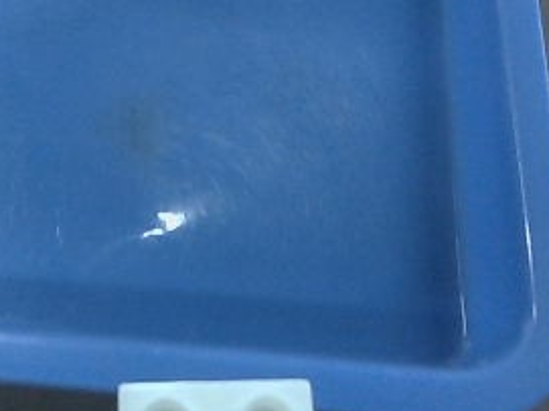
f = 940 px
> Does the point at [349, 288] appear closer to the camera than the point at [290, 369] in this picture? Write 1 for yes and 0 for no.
0
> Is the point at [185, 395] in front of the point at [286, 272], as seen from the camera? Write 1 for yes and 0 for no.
1
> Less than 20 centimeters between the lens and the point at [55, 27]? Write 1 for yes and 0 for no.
0
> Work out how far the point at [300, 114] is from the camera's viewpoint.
33.8 centimeters.
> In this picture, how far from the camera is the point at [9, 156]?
32.1 centimeters.
